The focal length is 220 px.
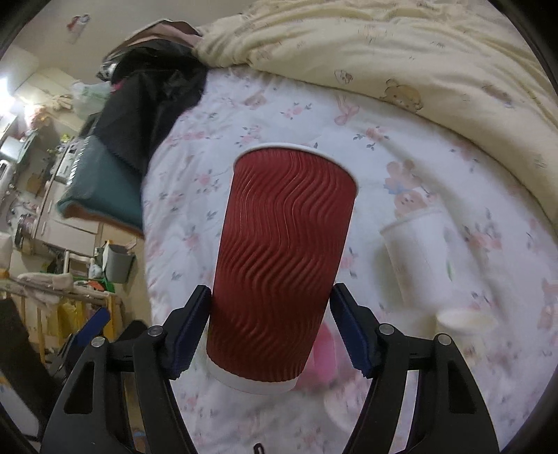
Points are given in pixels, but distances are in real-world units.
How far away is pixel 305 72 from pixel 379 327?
0.391 metres

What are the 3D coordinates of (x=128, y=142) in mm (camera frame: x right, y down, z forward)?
(-355, -225, 419)

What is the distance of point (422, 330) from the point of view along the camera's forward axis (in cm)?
16.6

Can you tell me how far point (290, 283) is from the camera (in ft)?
0.317

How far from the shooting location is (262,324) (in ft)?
0.314

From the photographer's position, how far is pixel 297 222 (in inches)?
3.87

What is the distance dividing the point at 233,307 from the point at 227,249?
0.030 metres

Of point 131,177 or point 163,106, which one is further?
point 163,106

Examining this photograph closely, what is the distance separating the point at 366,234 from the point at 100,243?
2.590 metres

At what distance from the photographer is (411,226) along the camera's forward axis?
154mm

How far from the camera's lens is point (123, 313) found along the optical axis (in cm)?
125.7

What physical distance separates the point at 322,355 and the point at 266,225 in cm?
15.1

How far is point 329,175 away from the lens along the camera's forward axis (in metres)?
0.102

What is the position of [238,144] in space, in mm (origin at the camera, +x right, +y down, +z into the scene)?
(-57, -156, 357)

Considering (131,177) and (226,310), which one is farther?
(131,177)

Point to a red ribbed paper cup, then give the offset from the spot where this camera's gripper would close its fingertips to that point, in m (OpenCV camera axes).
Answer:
(283, 265), offset (0.005, -0.022, -0.032)

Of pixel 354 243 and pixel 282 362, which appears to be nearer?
pixel 282 362

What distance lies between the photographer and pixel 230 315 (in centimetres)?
10.1
